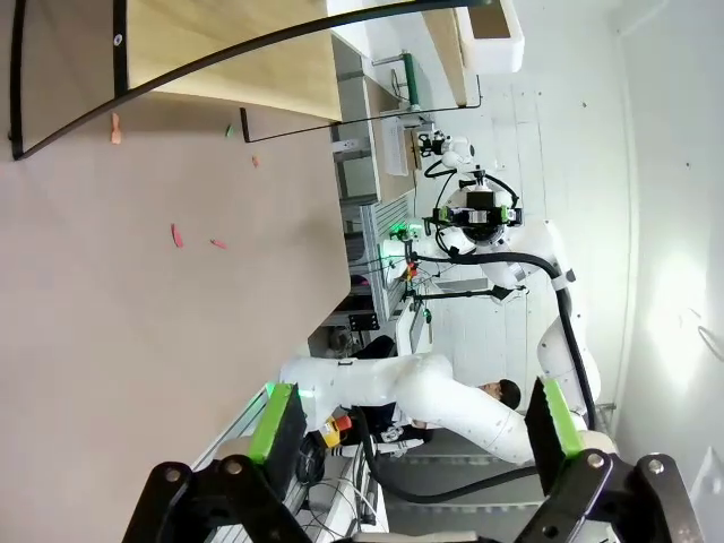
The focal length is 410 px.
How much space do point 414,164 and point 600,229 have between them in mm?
1930

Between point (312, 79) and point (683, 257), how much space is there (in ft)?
9.615

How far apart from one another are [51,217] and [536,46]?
12.006ft

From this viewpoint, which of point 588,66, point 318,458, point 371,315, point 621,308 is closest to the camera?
point 318,458

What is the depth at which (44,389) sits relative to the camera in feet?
0.878

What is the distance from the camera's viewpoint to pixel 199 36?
0.256 m

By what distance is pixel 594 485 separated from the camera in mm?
78

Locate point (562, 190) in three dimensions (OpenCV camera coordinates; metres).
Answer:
(1.720, -0.749, 3.196)

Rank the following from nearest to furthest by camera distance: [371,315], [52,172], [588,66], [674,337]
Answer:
1. [52,172]
2. [371,315]
3. [674,337]
4. [588,66]

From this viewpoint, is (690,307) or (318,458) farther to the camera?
(690,307)

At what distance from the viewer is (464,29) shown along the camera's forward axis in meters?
0.379

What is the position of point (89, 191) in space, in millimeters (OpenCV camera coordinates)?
(-265, -83, 331)

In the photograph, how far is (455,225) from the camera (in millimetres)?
747

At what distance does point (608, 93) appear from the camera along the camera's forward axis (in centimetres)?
279.8

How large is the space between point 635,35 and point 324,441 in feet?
11.257

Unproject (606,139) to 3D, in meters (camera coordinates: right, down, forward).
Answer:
(2.080, -1.175, 2.933)

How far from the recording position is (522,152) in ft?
10.547

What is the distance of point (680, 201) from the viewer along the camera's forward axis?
221.9cm

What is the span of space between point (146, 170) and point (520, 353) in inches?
154.47

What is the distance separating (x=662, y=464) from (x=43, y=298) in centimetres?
40.8

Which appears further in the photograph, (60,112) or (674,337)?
(674,337)

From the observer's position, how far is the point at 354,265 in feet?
6.704

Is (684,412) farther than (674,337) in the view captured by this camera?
No
